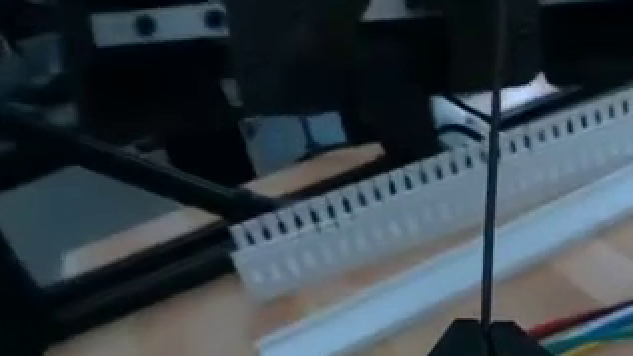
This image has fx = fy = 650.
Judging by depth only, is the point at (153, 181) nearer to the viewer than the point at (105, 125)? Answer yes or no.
No
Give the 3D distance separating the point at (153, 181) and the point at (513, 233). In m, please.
0.29 m
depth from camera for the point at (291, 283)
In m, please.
0.52 m
